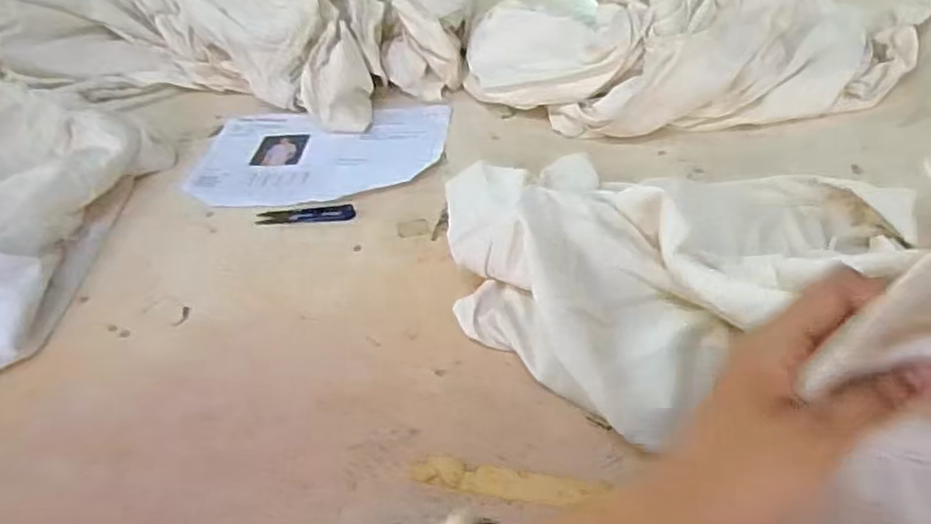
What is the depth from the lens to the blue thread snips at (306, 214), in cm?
70.7
